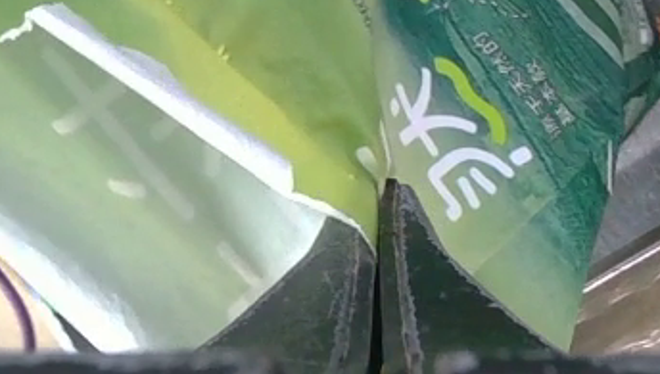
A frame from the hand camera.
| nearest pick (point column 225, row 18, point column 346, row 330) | Point column 346, row 330. |
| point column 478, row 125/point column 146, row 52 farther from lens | Point column 478, row 125. |
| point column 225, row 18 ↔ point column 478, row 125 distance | 6.3 centimetres. |
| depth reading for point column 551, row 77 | 19.4 centimetres. |
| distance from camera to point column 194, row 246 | 14.6 centimetres. |
